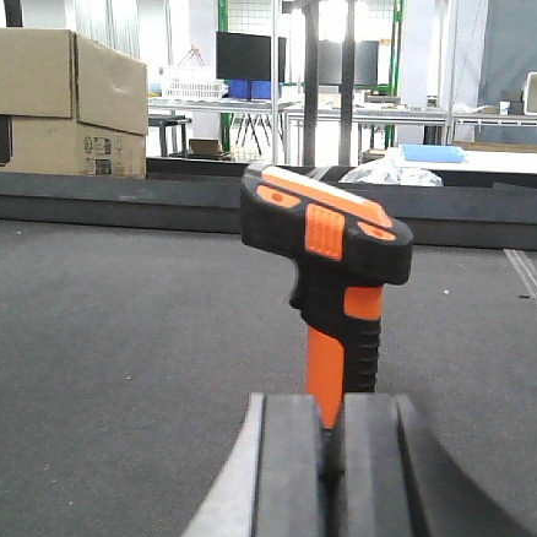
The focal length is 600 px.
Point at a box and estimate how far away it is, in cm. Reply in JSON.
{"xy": [32, 101], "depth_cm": 96.7}
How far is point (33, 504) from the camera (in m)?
0.35
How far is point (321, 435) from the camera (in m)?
0.10
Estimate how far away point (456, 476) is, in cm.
8.9
